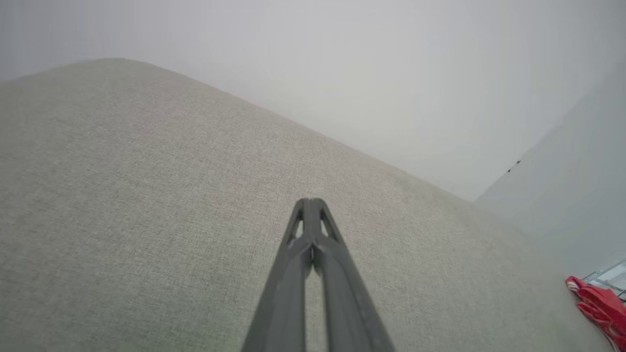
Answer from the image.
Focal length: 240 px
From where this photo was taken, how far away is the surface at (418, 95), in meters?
It's roughly 0.610 metres from the lens.
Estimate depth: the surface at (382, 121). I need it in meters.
Around 0.650 metres.
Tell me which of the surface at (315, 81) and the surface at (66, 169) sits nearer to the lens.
Closer: the surface at (66, 169)
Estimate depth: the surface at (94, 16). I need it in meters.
It's roughly 0.508 metres from the lens.
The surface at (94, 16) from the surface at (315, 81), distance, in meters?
About 0.516 metres, straight-line.
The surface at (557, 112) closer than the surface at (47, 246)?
Nope.
